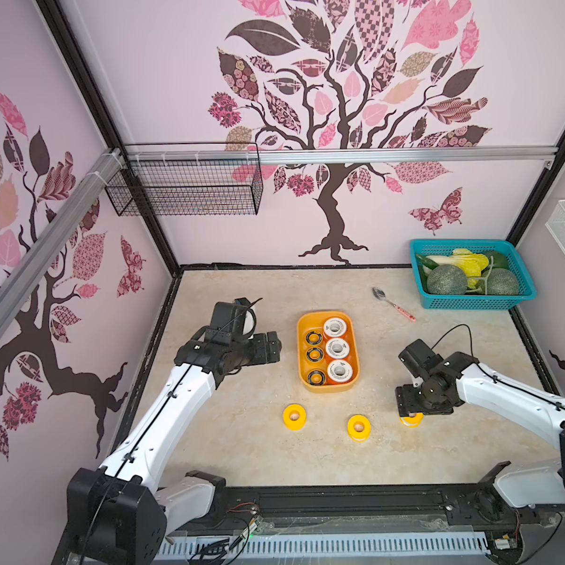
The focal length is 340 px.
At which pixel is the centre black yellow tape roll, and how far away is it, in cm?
(318, 377), 94.6 cm
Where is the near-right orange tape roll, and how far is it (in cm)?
(338, 371), 92.9 cm
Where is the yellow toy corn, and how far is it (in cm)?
(473, 265), 110.9 cm
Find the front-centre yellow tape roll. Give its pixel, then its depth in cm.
(363, 435), 84.8 cm
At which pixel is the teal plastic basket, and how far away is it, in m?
(450, 273), 1.027 m
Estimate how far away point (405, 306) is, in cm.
111.4
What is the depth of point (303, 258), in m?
1.254
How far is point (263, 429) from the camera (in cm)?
88.2
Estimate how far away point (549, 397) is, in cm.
49.5
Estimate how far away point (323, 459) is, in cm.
82.5
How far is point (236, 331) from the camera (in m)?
0.640
